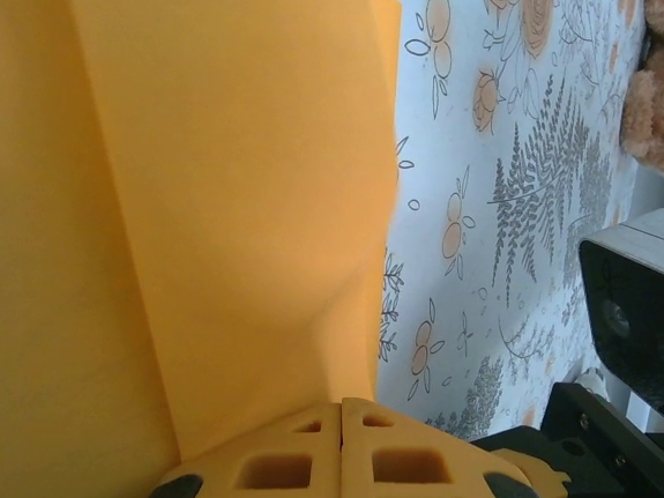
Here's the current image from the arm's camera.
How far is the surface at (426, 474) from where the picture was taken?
2.8 inches
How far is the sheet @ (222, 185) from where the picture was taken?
2.6 inches
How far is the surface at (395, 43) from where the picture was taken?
3.8 inches
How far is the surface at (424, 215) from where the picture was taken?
4.8 inches
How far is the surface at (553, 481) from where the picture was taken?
4.5 inches
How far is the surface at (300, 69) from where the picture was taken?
3.0 inches
